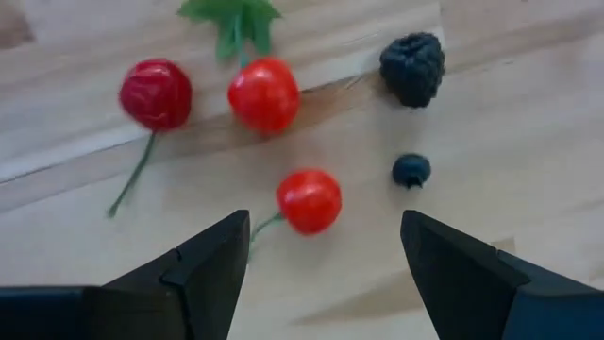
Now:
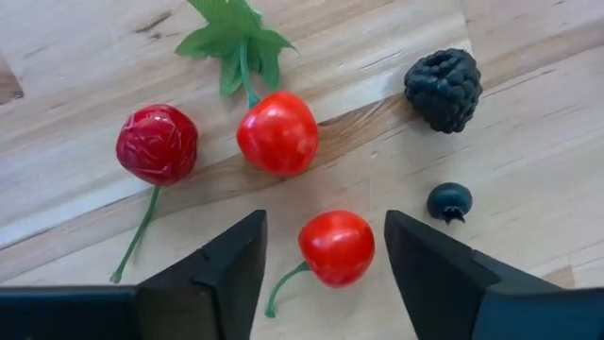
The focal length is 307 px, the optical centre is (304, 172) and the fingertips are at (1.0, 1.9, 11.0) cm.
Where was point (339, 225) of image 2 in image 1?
[313, 181]
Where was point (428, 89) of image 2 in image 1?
[398, 65]
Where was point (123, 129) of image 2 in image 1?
[126, 77]
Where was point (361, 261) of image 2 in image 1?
[331, 213]
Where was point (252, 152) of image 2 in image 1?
[240, 110]
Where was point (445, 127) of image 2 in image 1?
[413, 103]
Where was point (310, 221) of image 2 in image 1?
[288, 177]
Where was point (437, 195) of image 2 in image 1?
[401, 164]
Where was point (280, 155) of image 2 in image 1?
[265, 115]
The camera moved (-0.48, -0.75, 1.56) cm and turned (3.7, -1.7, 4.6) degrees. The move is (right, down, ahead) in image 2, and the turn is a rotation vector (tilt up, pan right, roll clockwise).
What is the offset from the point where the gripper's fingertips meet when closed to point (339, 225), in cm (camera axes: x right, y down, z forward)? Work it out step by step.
Match in image 1: (313, 181)
Lens distortion: small
Corrected for the turn = (313, 181) rotated by (-3.7, 1.7, -4.6) degrees = (324, 200)
Shift in y = 200 - 225 = -25 px
Pixels from centre = 200 - 172 = 28 px
Depth = (focal length * move down - pixels from centre * move ahead) / shift = (307 * (-0.75) - 28 * 1.56) / (-25) = (-230.25 - 43.68) / (-25) = -273.93 / (-25) = 11.0 cm
Right of the camera = (x - centre x) * depth / focal length = (339 - 304) * 11.0 / 307 = 1.3 cm
Down from the camera = (y - centre y) * depth / focal length = (225 - 172) * 11.0 / 307 = 1.9 cm
From the fingertips = (right, down, depth) - fingertips = (1.3, 1.9, 11.0) - (1.0, 1.9, 11.0) = (0.3, 0.0, 0.0) cm
Would the fingertips close on that exact spot? yes
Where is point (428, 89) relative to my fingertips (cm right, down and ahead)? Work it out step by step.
Match in image 1: (398, 65)
Lens distortion: small
Corrected for the turn = (398, 65) rotated by (-3.7, 1.7, -4.6) degrees = (398, 78)
Shift in x = 398 - 428 = -30 px
Pixels from centre = 398 - 304 = 94 px
Depth = (focal length * move right - pixels from centre * move ahead) / shift = (307 * (-0.48) - 94 * 1.56) / (-30) = (-147.36 - 146.64) / (-30) = -294 / (-30) = 9.8 cm
Right of the camera = (x - centre x) * depth / focal length = (428 - 304) * 9.8 / 307 = 4.0 cm
Down from the camera = (y - centre y) * depth / focal length = (89 - 172) * 9.8 / 307 = -2.6 cm
From the fingertips = (right, down, depth) - fingertips = (4.0, -2.6, 9.8) - (1.0, 1.9, 11.0) = (3.0, -4.5, -1.2) cm
Would the fingertips close on that exact spot? no
